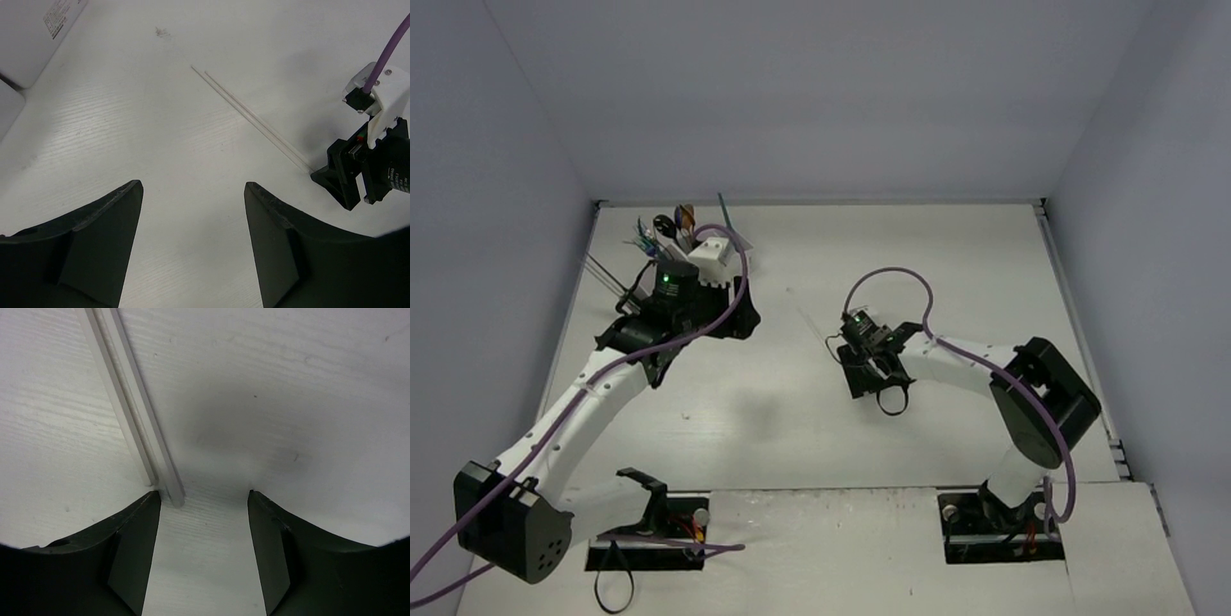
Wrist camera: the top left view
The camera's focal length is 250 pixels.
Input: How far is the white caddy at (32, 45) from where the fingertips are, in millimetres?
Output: About 232mm straight-line.
